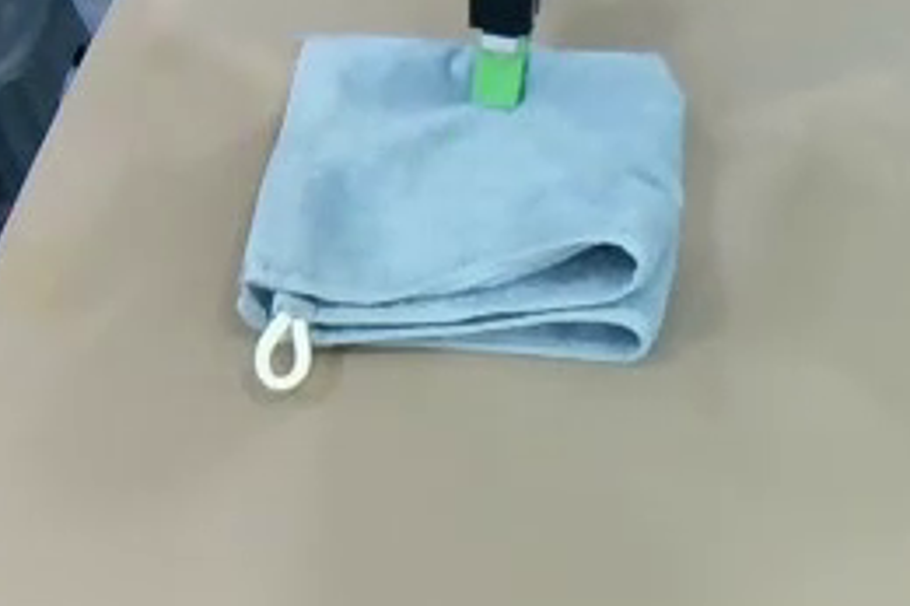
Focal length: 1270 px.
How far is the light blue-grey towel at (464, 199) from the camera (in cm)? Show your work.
Real size ~ 17.9 cm
Edge pixels: (264, 187), (676, 213)
Size in pixels = sqrt((676 - 264)**2 + (213 - 187)**2) = 413 px
Distance = focal length * real size / size in pixels = 1270 * 17.9 / 413 = 55.0 cm
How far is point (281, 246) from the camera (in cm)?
51.3
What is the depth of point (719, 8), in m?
0.638
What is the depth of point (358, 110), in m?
0.560
